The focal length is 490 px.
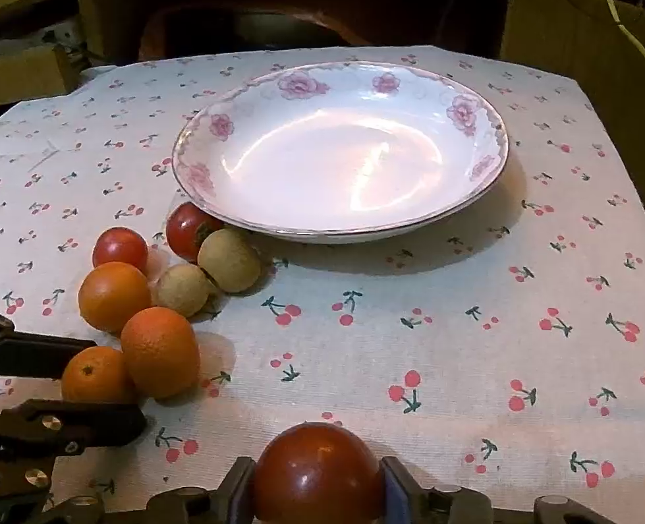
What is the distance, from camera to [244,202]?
0.261m

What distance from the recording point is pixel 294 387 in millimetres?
187

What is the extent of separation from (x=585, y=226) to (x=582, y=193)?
32mm

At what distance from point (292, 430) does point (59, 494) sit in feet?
0.365

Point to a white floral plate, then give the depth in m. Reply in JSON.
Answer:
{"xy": [483, 184], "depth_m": 0.216}

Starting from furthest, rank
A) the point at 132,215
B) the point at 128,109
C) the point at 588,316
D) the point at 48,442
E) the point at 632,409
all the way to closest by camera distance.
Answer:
the point at 128,109 → the point at 132,215 → the point at 588,316 → the point at 632,409 → the point at 48,442

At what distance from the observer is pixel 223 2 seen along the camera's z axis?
468 millimetres

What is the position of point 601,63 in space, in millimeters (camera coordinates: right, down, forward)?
(248, -192, 366)

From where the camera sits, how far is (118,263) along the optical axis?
0.696 ft

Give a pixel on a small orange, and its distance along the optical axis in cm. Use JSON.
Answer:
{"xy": [94, 375], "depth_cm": 17.1}

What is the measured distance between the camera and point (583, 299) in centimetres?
20.7

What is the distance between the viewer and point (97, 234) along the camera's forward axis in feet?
0.885

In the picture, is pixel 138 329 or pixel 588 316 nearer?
pixel 138 329

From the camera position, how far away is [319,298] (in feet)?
0.719

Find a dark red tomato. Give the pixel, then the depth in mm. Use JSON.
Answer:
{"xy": [317, 488], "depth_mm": 111}

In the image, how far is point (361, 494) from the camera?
0.113 meters

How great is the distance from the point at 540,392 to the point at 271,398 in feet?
0.353

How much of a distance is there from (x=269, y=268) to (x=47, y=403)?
125 millimetres

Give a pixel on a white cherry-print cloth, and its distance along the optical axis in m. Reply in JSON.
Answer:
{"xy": [515, 349], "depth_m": 0.191}

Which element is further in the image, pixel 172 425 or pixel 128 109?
pixel 128 109

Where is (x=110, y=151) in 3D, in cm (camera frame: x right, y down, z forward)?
(-15.5, -8.7, 33.5)
